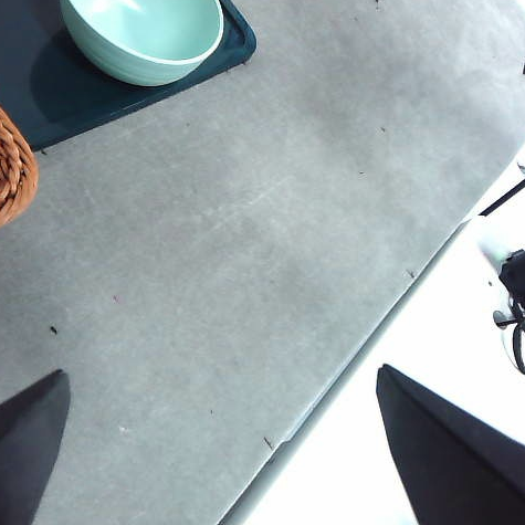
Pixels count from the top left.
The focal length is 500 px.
Operator: Suppose the bowl @ (146, 39) gets bumped rightward in the photo. Does that move it toward the centre?
Robot: yes
Operator: To centre the bowl @ (146, 39), which direction would be counterproductive to pan, right or left?
Robot: right
